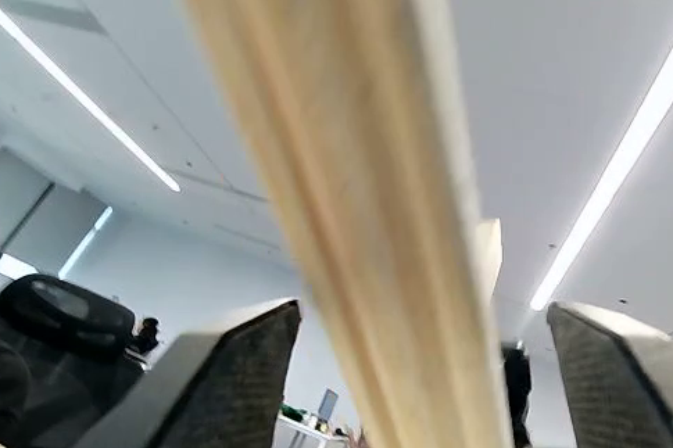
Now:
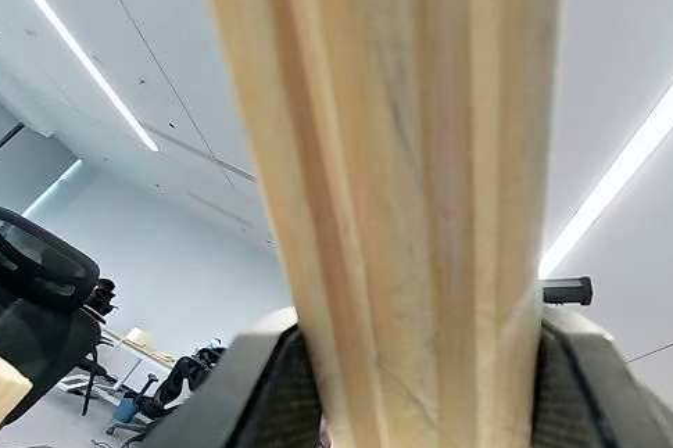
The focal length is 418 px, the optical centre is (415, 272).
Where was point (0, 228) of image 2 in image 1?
[39, 290]
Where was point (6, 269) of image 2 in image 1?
[50, 328]
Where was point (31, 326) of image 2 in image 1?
[80, 378]
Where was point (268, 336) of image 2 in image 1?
on the gripper
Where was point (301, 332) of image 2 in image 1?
on the gripper
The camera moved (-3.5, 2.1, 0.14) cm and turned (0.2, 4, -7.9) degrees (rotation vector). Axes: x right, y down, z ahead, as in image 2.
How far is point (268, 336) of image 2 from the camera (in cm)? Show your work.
In image 1: it moves with the camera, so can't triangulate
Depth by eye ~ 7.9 cm
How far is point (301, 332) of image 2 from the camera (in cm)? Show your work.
In image 1: it moves with the camera, so can't triangulate
Depth by eye ~ 8.1 cm
